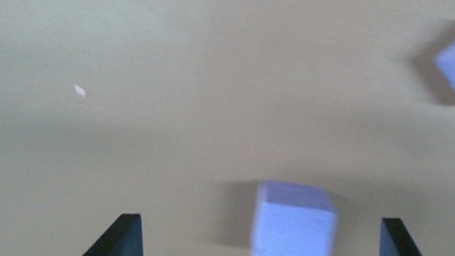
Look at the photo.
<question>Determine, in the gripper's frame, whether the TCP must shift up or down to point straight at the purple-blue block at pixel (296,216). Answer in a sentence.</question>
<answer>In the gripper's own frame, the vertical direction toward the purple-blue block at pixel (296,216) is down.</answer>
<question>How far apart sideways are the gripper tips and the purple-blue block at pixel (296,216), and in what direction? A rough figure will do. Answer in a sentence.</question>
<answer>The lateral shift required before the jaws line up with the purple-blue block at pixel (296,216) is 2 cm right.</answer>
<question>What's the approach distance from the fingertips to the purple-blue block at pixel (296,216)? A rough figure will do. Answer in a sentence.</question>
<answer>Along the gripper's pointing direction, the purple-blue block at pixel (296,216) lies ahead of the fingertips by 16 cm.</answer>
